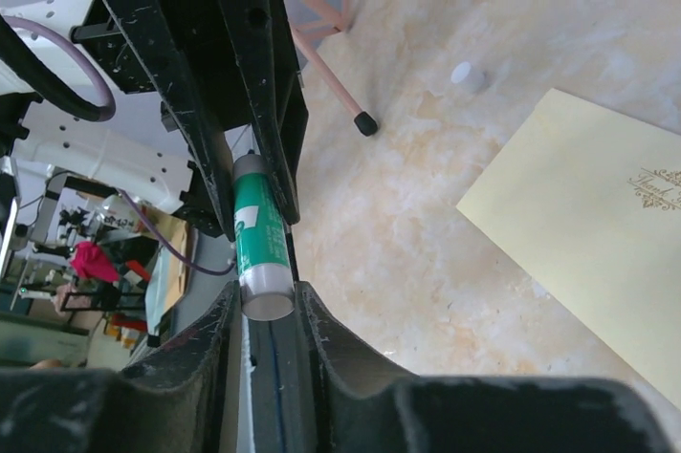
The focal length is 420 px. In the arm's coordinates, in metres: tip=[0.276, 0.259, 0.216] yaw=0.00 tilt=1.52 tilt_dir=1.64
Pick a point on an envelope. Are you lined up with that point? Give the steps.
Envelope: pixel (576, 200)
Spot straight below the gripper: (553, 379)
Offset right in the image ≈ 0.055 m
Offset up in the image ≈ 0.100 m
Image right, in the arm's axes = (cos(yaw), sin(yaw)) = (cos(0.00), sin(0.00)) = (1.000, 0.000)
Image up, in the arm's axes = (-sin(yaw), cos(yaw)) = (0.000, 1.000)
Move = offset right × image right + offset up × image up = 0.055 × (1.000, 0.000) + 0.100 × (0.000, 1.000) = (0.055, 0.100) m
New position = tip + move = (0.276, 0.259) + (0.055, 0.100) = (0.331, 0.359) m
Distance to move = √(0.055² + 0.100²) = 0.114 m
Lined up (within 0.02 m)? 0.114 ≥ 0.02, so no
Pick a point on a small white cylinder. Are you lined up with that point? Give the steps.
Small white cylinder: pixel (466, 76)
Spot straight below the gripper: (553, 379)
Offset right in the image ≈ 0.031 m, after correcting for the viewing angle (in raw pixels, the point is left of the landing spot)
Offset up in the image ≈ 0.244 m
Image right, in the arm's axes = (cos(yaw), sin(yaw)) = (cos(0.00), sin(0.00)) = (1.000, 0.000)
Image up, in the arm's axes = (-sin(yaw), cos(yaw)) = (0.000, 1.000)
Move = offset right × image right + offset up × image up = 0.031 × (1.000, 0.000) + 0.244 × (0.000, 1.000) = (0.031, 0.244) m
New position = tip + move = (0.276, 0.259) + (0.031, 0.244) = (0.307, 0.503) m
Distance to move = √(0.031² + 0.244²) = 0.246 m
Lined up (within 0.02 m)? 0.246 ≥ 0.02, so no
